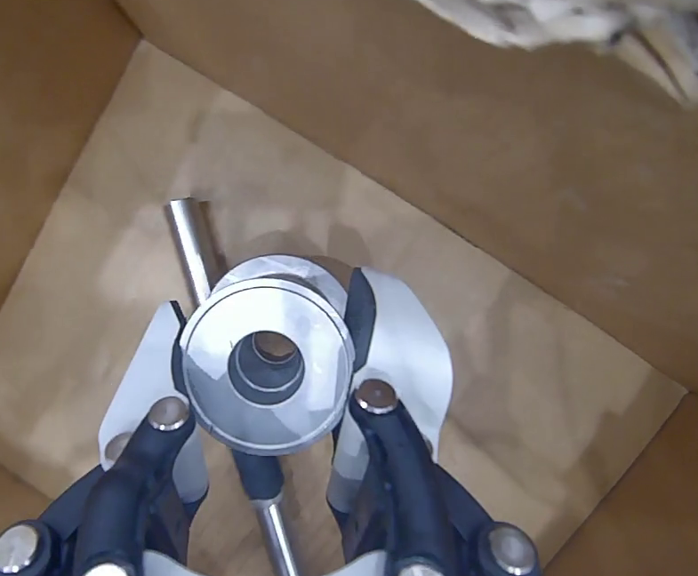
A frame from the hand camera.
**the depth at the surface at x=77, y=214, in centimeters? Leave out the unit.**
18.6

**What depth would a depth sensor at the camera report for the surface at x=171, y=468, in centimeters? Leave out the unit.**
7.8

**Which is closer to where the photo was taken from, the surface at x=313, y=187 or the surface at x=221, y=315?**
surface at x=221, y=315

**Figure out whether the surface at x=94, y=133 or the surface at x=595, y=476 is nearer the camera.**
surface at x=94, y=133

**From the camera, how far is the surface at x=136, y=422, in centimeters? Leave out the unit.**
8.6

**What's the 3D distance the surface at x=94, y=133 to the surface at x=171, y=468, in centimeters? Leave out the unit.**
17.0

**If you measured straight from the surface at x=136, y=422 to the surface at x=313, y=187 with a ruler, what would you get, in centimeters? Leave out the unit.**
13.3

